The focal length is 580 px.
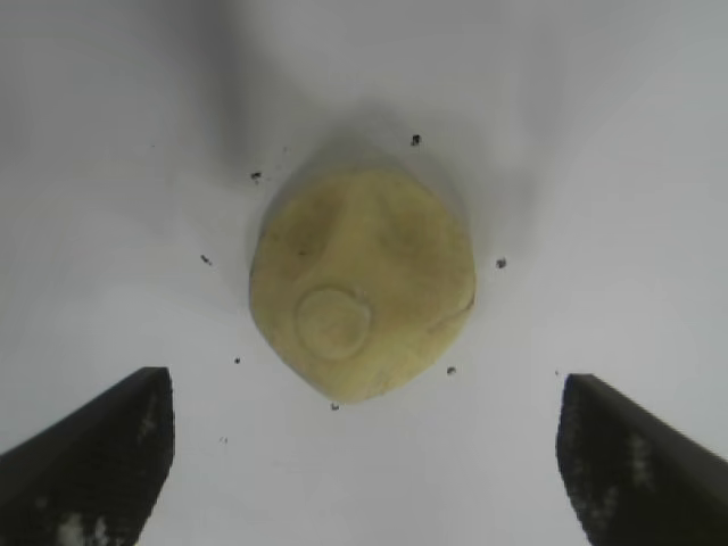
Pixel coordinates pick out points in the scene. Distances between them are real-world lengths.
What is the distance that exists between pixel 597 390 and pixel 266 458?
116mm

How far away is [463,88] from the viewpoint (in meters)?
0.17

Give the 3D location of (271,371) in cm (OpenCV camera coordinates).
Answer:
(-3.0, 3.5, 18.3)

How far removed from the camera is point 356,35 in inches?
6.55

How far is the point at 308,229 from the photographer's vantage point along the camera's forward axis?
0.14m

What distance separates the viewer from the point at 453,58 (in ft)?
0.55

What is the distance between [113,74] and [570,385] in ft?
0.49

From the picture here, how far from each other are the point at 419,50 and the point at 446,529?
0.15m

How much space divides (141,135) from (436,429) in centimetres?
12.6

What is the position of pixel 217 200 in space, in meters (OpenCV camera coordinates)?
(-0.045, -0.018, 0.175)

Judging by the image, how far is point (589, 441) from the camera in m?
0.11

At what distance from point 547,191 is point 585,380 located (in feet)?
0.24

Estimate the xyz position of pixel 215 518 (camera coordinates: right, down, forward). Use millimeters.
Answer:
(-50, 84, 192)

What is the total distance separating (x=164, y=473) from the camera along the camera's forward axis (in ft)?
0.38

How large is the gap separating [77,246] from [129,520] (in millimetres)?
104

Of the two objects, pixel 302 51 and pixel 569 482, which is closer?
pixel 569 482

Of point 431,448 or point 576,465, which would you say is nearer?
point 576,465

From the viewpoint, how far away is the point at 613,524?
10.0 centimetres

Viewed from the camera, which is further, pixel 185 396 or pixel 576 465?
pixel 185 396

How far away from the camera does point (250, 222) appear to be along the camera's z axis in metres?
0.18

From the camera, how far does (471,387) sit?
18.1 cm
